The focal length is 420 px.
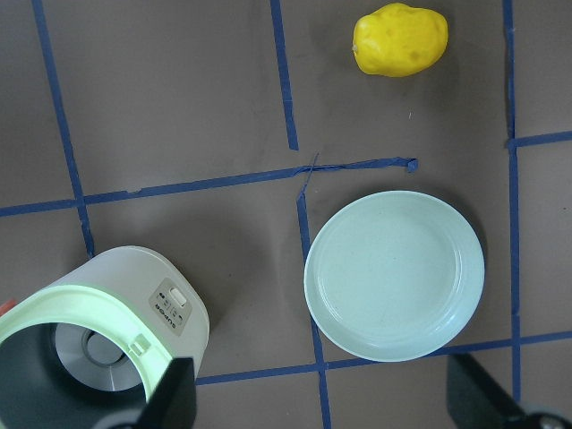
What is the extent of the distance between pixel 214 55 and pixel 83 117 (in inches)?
5.99

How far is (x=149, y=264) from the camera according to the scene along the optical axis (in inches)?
15.95

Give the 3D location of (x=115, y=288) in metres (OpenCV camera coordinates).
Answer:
(-0.133, 0.058, 0.326)

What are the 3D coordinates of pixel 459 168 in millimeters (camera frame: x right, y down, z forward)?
(187, -49, 447)

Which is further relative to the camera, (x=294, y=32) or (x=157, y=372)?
(x=294, y=32)

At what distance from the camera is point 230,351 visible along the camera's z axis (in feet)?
1.607

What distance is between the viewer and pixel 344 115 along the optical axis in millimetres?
436

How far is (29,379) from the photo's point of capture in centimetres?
38.6

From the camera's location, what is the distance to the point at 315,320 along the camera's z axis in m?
0.456

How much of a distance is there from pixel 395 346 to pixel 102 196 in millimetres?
366

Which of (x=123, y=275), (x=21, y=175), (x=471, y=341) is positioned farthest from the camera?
(x=471, y=341)

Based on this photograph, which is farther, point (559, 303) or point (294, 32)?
point (559, 303)

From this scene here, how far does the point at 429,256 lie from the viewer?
1.508 feet

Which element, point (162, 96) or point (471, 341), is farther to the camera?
point (471, 341)

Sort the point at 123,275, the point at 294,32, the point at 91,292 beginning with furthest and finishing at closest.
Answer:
the point at 294,32 → the point at 123,275 → the point at 91,292

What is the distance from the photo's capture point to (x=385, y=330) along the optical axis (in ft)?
1.564

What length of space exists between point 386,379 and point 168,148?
1.202ft

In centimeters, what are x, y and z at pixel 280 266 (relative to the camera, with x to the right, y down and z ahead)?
(-0.6, 5.9, 46.9)

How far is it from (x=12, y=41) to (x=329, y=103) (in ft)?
1.090

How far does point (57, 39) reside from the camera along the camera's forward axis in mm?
422

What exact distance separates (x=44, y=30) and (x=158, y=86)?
4.99 inches

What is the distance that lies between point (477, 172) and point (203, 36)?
320 mm

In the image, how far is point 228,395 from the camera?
0.502 m
